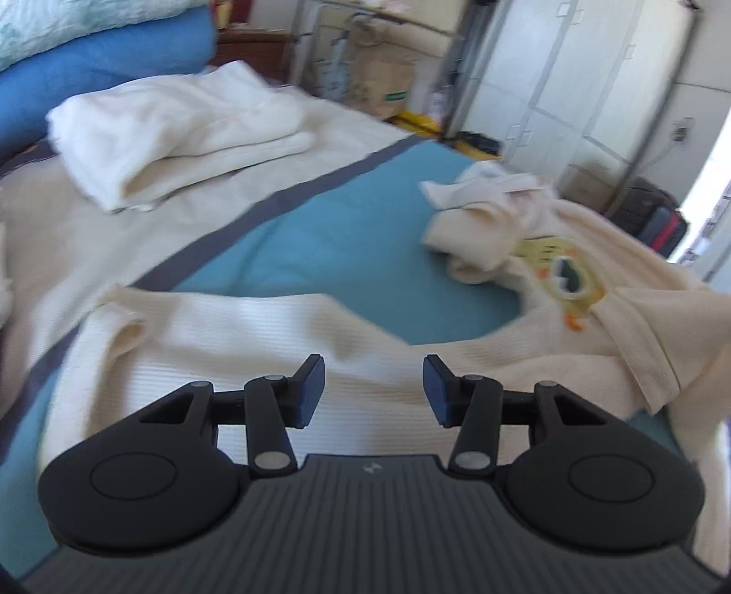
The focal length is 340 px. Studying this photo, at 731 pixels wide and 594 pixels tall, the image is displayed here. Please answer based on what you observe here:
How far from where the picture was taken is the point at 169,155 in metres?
0.250

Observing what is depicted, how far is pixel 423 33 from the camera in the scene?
55.75 inches

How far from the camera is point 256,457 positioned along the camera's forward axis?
6.1 cm

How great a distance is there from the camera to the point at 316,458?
0.062 metres

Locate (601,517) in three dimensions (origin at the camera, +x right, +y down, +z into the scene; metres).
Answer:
(0.042, 0.042, 0.040)

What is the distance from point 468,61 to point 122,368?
1887 mm

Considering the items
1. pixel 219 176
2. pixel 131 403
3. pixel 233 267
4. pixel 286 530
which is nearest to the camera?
pixel 286 530

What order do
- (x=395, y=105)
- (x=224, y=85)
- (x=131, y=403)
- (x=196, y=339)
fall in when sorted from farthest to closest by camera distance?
(x=395, y=105) > (x=224, y=85) > (x=196, y=339) > (x=131, y=403)

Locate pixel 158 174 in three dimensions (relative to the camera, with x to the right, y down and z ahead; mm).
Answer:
(-183, -96, 242)

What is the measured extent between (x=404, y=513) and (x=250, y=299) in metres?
0.178

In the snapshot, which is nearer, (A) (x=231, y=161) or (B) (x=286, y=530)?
(B) (x=286, y=530)

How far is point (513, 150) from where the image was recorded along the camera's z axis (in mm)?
1595

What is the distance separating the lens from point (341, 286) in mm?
255

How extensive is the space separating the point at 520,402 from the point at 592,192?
2021 mm

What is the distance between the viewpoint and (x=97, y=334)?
5.25 inches

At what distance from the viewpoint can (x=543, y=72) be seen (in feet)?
4.233

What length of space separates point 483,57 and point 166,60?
4.946 feet

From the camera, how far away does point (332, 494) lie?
2.05 inches

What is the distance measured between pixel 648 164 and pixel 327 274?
6.235 feet

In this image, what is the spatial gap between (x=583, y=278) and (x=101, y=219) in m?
0.467

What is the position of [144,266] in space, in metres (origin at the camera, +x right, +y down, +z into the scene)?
(-0.161, -0.014, 0.203)

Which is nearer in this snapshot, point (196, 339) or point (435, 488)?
point (435, 488)

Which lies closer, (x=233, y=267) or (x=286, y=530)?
(x=286, y=530)
